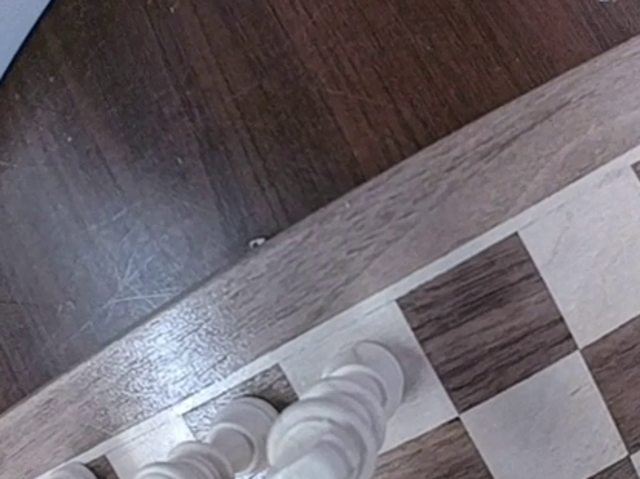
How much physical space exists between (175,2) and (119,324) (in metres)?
0.104

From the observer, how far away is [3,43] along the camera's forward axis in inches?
6.32

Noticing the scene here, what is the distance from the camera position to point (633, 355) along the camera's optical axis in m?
0.099

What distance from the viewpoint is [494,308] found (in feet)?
0.351

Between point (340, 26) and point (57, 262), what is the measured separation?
118 millimetres

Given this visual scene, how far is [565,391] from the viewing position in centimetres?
10.2

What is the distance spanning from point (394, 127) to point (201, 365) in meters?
0.079

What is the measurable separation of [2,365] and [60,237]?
0.058 m

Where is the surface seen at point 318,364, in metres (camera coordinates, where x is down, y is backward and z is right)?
(0.028, -0.116, -0.001)

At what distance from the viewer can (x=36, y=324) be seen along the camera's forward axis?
0.543 ft

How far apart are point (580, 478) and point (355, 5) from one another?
0.138 metres

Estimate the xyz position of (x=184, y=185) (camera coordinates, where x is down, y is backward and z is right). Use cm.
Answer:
(-1.6, -15.2, -4.0)

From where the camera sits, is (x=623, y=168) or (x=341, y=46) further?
(x=341, y=46)

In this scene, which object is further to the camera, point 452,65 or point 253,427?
point 452,65

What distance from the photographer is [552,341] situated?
4.08 inches

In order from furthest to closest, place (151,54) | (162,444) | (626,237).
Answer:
(151,54) > (162,444) > (626,237)

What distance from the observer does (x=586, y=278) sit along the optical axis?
0.335 ft

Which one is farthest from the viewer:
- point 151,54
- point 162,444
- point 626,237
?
point 151,54

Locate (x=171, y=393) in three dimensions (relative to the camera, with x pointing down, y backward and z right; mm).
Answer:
(38, -125, -38)

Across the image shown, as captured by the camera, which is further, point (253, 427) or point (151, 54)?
point (151, 54)

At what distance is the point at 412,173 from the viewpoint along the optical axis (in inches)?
4.41

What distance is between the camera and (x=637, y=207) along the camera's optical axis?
3.92 inches
